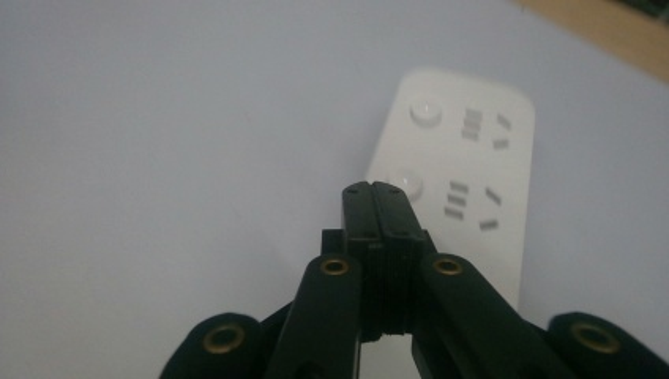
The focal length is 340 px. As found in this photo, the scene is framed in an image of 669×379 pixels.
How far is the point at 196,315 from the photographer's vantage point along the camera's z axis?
5.89 inches

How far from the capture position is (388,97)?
0.214 m

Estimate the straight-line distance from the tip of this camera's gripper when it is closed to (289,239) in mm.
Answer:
65

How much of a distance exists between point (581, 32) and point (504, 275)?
0.255 metres

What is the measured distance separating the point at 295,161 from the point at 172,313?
0.310 ft

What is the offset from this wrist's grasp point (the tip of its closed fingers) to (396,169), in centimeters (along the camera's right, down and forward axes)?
(1.8, -1.5, 3.7)

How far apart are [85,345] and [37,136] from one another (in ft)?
0.424

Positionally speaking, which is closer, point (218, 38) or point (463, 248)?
point (463, 248)

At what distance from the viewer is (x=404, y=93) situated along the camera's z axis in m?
0.172

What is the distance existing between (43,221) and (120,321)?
0.232 feet

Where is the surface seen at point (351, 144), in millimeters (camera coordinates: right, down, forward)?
(10, -25, 196)

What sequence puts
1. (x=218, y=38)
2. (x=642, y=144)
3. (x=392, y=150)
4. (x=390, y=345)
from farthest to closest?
(x=218, y=38) > (x=642, y=144) > (x=392, y=150) > (x=390, y=345)

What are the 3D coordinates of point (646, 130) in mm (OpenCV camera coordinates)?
(185, -35, 202)

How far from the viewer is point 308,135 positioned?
0.652 ft

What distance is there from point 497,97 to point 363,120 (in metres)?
0.073

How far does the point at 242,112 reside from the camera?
0.207 metres

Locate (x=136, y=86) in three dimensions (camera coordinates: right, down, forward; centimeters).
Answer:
(-12.6, -6.6, 21.8)

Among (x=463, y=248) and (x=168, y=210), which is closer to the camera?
(x=463, y=248)

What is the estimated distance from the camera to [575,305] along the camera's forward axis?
153 mm

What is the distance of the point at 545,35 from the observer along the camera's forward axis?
9.68 inches

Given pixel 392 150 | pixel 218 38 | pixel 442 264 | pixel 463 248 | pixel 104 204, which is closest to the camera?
pixel 442 264

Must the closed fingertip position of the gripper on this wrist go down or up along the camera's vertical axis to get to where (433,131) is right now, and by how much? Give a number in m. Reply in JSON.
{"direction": "up", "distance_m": 0.033}

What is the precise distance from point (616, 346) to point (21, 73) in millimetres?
315

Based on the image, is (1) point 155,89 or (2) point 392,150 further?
(1) point 155,89

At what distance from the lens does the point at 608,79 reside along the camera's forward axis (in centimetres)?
22.3

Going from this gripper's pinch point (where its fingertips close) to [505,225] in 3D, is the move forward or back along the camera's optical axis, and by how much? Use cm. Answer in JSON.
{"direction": "forward", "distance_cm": 2.5}

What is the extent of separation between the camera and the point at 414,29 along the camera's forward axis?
24.8 cm
